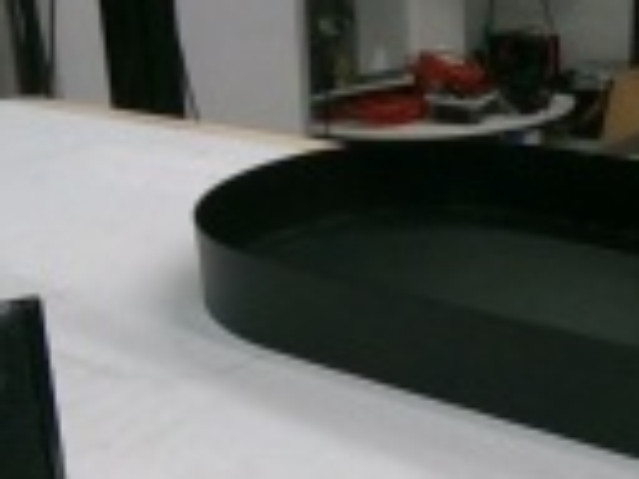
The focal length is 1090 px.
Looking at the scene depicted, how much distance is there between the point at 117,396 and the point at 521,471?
11.8 centimetres

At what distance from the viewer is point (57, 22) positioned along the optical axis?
195.8 centimetres

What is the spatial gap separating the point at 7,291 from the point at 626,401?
0.235 metres

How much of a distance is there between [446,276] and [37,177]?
25.5 cm

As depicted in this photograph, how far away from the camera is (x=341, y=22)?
340.1 cm

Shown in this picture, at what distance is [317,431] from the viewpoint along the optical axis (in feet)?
0.929

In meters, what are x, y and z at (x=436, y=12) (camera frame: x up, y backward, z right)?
(0.698, -3.370, 0.371)

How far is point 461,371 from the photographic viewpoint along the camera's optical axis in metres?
0.286

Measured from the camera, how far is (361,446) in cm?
27.4

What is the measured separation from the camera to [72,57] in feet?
6.445

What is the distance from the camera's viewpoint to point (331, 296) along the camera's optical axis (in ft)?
1.014

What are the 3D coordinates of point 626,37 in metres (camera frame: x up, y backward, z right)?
(0.666, -3.521, 1.016)

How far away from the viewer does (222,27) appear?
8.828 feet

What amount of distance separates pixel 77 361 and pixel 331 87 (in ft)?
9.929

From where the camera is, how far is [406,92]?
10.842 feet

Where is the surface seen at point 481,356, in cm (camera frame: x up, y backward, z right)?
(-3.1, -28.0, 4.3)
